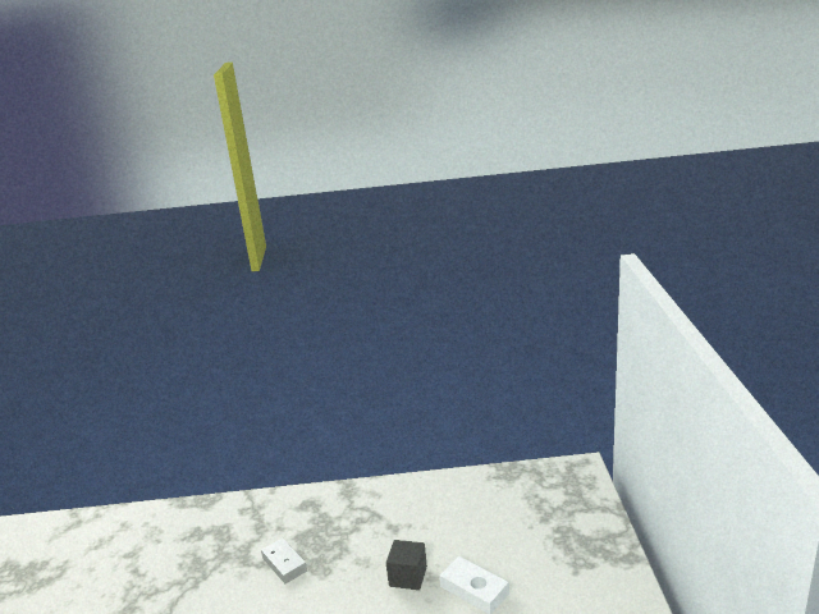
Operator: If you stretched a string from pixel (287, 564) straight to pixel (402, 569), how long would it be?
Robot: 16.3 cm
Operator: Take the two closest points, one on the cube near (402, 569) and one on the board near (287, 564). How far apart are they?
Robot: 11.7 cm
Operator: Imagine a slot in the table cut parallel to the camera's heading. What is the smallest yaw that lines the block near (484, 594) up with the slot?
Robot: 47°
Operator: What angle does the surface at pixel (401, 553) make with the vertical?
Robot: 90°
